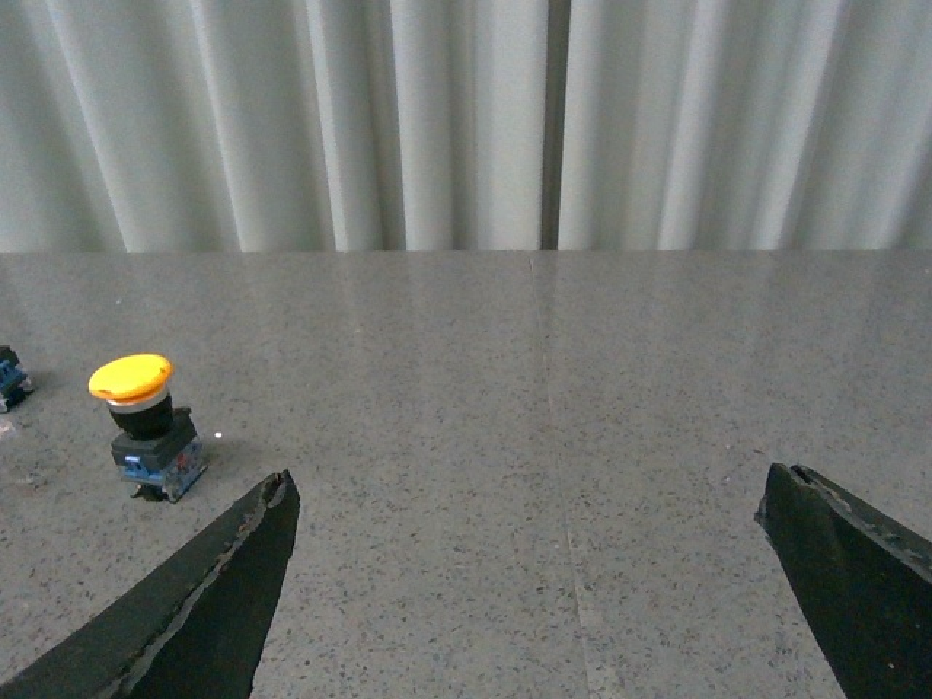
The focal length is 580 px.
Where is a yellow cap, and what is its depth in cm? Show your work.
Location: (131, 379)
Edges: (91, 378), (168, 378)
Span in the image = 168 - 91 = 77 px
Actual span ≈ 3.5 cm
Depth = focal length × actual span / span in the image = 580 × 3.5 / 77 = 26.4 cm
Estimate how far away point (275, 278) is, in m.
0.60
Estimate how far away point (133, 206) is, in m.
0.65
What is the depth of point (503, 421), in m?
0.38
